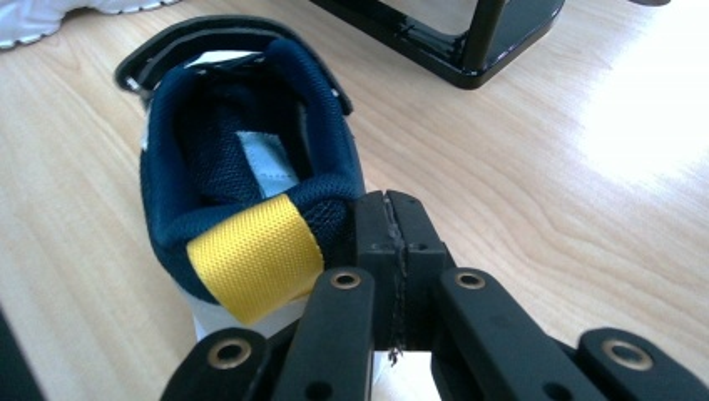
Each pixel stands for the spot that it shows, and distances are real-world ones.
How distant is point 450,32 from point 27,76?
12.56 inches

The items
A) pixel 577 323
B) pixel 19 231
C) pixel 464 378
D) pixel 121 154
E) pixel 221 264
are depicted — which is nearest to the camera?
pixel 464 378

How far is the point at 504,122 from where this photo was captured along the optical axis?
240 mm

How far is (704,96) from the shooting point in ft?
0.85

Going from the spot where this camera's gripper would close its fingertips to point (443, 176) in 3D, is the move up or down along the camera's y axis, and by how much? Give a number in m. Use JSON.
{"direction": "up", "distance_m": 0.021}

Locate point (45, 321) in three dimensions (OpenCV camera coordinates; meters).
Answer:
(-0.142, 0.056, 0.167)

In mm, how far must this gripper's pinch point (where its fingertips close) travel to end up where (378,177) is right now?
104

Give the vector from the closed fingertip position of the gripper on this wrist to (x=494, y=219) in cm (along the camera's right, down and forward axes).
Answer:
(6.9, 0.4, 8.7)

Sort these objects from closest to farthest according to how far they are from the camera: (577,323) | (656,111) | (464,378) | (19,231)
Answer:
1. (464,378)
2. (577,323)
3. (19,231)
4. (656,111)

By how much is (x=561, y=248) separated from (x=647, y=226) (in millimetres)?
55

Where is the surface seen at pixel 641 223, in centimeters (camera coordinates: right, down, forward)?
(16.0, 1.3, 20.0)

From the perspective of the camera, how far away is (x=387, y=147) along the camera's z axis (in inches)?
8.92

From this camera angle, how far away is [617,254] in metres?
0.19

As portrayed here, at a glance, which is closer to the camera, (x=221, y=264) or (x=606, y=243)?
(x=221, y=264)

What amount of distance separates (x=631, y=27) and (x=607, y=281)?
24.6 centimetres

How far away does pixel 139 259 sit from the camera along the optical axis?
18.4 centimetres

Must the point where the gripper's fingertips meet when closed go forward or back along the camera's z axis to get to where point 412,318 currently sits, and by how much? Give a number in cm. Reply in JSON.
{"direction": "back", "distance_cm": 3.4}

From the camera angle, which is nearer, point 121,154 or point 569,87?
point 121,154

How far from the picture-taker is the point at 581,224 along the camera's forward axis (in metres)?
0.20

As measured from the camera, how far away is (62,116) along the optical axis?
0.24 meters

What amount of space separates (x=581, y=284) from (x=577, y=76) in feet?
0.56

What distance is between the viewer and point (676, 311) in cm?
17.3

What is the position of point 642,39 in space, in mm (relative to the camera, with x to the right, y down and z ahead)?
(236, -131, 294)

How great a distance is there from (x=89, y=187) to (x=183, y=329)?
108mm

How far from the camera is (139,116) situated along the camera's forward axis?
0.24 metres

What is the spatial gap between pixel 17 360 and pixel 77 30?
0.841 ft

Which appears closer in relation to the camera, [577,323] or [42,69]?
[577,323]
